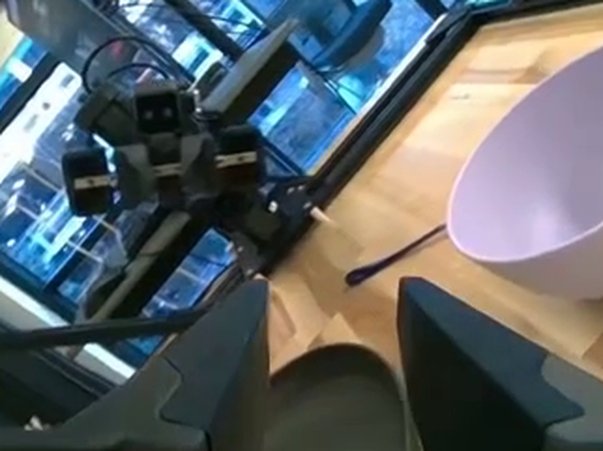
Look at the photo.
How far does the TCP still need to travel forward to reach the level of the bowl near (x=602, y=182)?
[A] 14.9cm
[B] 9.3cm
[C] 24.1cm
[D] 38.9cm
C
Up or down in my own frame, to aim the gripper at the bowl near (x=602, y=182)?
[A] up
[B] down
B
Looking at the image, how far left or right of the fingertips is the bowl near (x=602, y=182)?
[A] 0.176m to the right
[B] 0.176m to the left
A
